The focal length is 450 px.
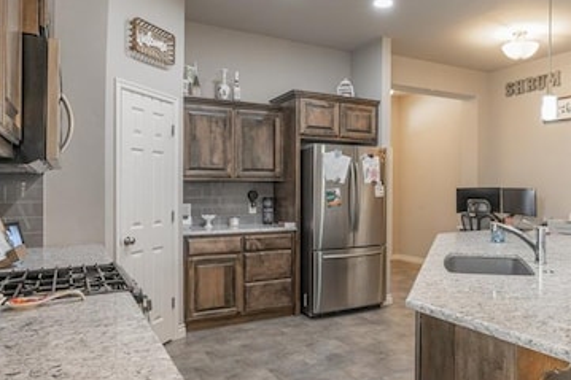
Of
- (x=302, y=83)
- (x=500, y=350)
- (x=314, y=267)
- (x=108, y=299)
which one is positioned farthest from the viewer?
(x=302, y=83)

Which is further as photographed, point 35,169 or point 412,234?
point 412,234

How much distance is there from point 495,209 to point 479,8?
2650 millimetres

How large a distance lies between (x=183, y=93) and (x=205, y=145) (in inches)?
21.0

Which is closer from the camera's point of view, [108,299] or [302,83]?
[108,299]

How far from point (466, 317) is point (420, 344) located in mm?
423

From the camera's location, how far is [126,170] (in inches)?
139

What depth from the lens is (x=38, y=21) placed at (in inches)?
60.0

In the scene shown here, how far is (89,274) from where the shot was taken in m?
2.19

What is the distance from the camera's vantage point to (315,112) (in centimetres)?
462

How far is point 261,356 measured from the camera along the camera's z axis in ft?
11.7

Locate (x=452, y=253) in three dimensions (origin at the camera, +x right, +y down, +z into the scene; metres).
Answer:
(0.94, 0.35, 2.42)

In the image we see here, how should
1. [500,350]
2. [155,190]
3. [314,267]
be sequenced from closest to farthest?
1. [500,350]
2. [155,190]
3. [314,267]

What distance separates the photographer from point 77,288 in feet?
6.20

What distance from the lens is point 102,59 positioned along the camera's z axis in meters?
3.44

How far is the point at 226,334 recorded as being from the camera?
4.11 meters

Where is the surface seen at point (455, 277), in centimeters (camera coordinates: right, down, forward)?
(72, 37, 181)

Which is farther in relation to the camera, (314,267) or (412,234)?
(412,234)

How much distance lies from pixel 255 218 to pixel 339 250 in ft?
3.36

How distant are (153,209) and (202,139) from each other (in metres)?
0.95

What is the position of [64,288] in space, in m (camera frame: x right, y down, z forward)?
(-0.83, 0.38, 1.91)

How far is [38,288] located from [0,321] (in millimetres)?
440

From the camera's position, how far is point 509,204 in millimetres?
5277
